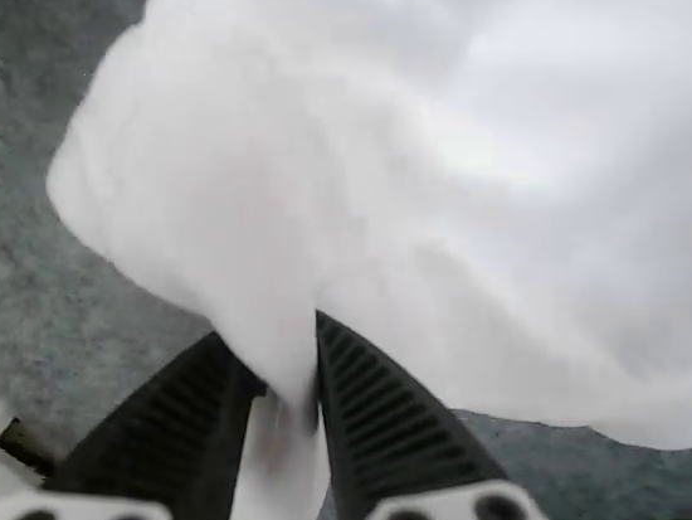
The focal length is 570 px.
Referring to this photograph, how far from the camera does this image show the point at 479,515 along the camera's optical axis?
0.256ft

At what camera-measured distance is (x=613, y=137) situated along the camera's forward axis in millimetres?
140

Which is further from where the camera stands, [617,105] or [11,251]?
[11,251]

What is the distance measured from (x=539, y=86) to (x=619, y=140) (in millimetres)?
25

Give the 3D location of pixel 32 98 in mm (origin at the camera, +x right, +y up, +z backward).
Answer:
(-87, 45, -155)

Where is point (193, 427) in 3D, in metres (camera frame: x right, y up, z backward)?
(-0.025, -0.028, -0.094)

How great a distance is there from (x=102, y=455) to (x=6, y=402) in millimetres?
177

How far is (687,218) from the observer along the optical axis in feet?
0.487

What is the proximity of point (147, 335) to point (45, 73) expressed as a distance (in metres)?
0.093

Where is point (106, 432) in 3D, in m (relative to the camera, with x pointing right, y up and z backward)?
(-0.038, -0.027, -0.090)

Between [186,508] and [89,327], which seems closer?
[186,508]

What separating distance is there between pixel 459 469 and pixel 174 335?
13.6 centimetres

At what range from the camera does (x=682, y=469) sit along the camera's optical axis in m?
0.210

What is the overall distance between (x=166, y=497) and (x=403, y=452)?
0.036 m

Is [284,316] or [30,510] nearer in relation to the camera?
[30,510]

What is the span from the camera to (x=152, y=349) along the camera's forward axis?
204 millimetres

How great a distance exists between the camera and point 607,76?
135mm

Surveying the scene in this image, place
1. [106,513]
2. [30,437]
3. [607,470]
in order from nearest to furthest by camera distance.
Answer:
[106,513], [607,470], [30,437]

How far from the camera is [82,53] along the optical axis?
0.480ft

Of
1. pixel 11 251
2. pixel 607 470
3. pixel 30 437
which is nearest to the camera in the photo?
pixel 11 251

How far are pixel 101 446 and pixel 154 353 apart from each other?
0.122m

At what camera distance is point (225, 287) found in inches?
5.12

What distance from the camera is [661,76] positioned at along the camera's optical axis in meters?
0.135
